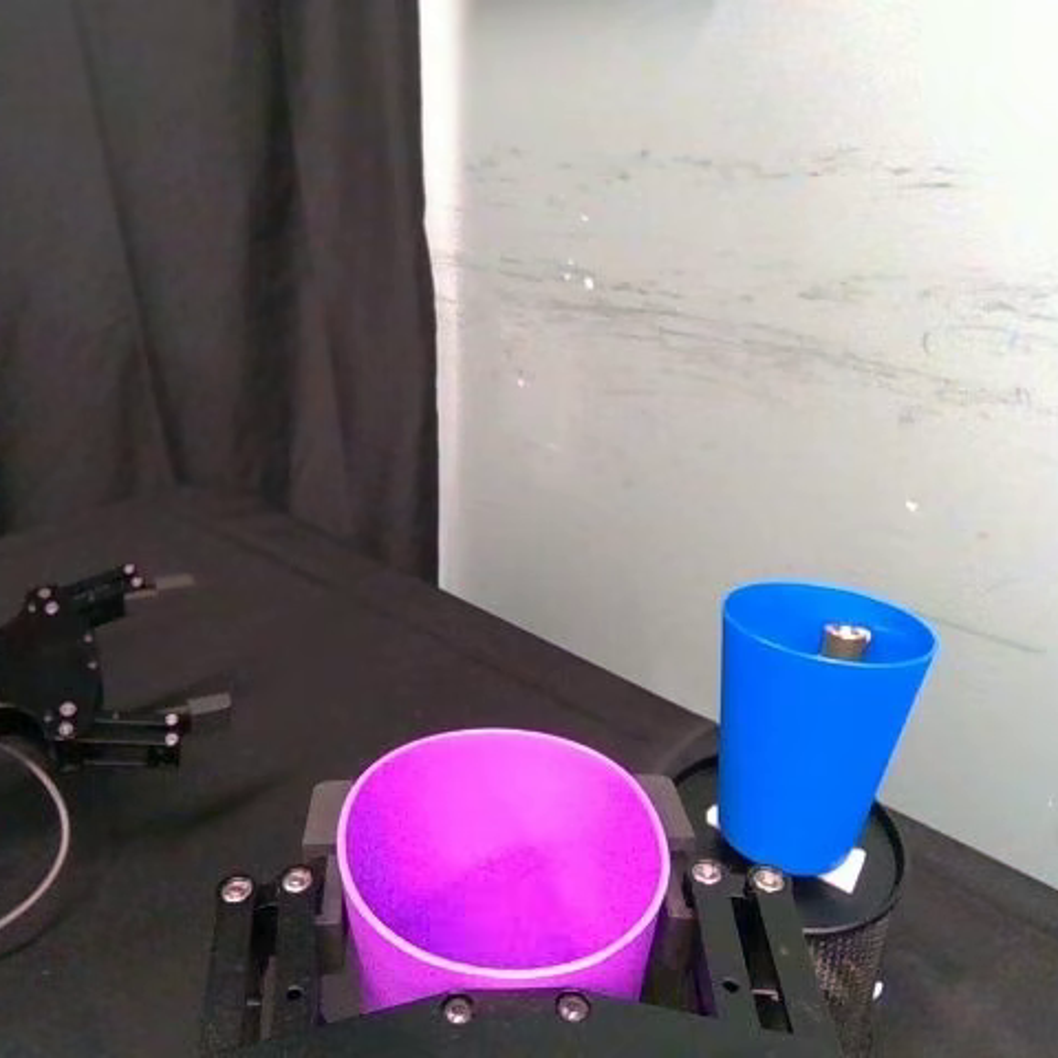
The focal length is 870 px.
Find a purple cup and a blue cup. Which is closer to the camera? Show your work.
Purple cup: pixel (501, 854), depth: about 16.5 cm
Blue cup: pixel (810, 721), depth: about 25.6 cm
Comparison: 16.5 < 25.6
Closer to the camera: purple cup
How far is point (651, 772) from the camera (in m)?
0.478
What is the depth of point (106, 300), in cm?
78.1
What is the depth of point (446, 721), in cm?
52.7
